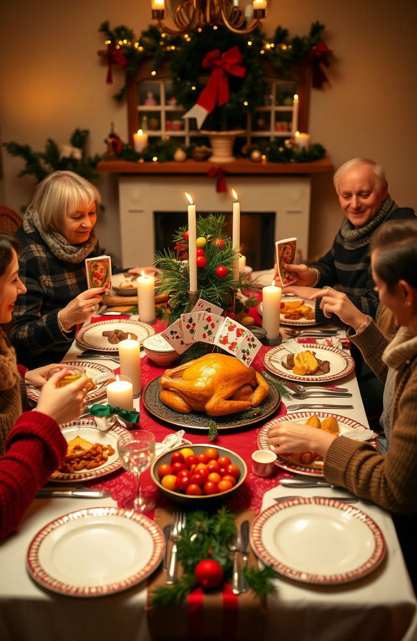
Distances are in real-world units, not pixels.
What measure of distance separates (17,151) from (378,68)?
2785 millimetres

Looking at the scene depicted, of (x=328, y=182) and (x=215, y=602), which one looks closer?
(x=215, y=602)

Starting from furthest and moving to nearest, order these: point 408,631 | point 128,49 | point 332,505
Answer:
point 128,49 → point 332,505 → point 408,631

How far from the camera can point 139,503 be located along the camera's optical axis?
1.33 m

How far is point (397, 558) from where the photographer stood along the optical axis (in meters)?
1.18

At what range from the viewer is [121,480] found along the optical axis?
4.74ft

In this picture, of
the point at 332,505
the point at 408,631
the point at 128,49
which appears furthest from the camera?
the point at 128,49

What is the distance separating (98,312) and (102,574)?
163cm

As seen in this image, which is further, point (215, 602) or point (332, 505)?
point (332, 505)

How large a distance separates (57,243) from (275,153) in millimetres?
2384

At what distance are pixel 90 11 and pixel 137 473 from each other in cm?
421

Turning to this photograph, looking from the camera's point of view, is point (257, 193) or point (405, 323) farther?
point (257, 193)

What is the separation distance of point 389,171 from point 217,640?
14.3 feet

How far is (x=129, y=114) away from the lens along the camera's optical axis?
4.77 m

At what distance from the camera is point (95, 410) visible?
5.45ft

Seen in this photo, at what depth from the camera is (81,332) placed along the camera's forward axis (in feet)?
7.74

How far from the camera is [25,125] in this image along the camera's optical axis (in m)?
4.84

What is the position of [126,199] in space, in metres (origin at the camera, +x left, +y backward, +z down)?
(0.64, -4.72, -0.94)

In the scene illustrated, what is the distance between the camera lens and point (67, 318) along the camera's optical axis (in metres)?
2.24

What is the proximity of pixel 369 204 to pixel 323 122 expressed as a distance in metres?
2.35

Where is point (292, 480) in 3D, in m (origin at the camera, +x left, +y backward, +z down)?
(-0.20, -1.42, 0.37)

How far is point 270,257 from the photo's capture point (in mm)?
5000

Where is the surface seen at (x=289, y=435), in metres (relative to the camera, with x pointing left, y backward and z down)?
(-0.19, -1.45, 0.27)
